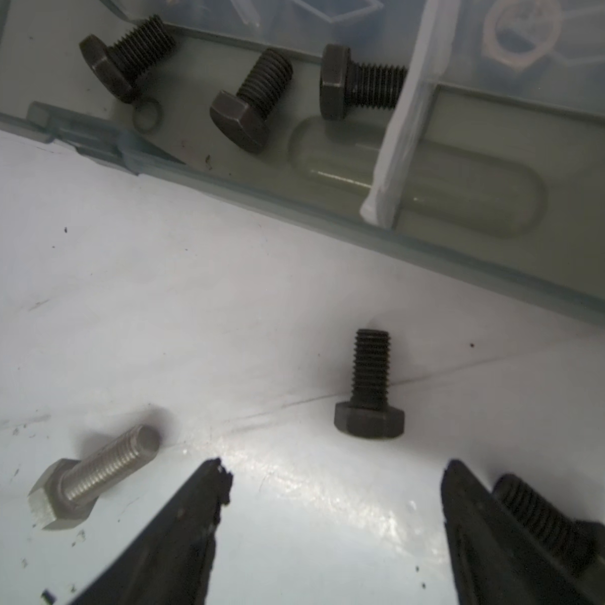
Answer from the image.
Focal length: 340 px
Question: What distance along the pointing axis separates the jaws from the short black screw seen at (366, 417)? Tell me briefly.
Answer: 1.9 cm along the approach axis.

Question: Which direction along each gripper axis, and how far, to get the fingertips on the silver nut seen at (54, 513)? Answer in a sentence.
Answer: Move 10.9 cm to the left, 5.1 cm down and 2.2 cm forward.

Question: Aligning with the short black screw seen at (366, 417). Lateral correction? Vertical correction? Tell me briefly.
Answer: Jog 1.3 cm to the right and 0.2 cm up.

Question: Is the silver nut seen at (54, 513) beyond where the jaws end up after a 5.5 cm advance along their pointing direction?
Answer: No.

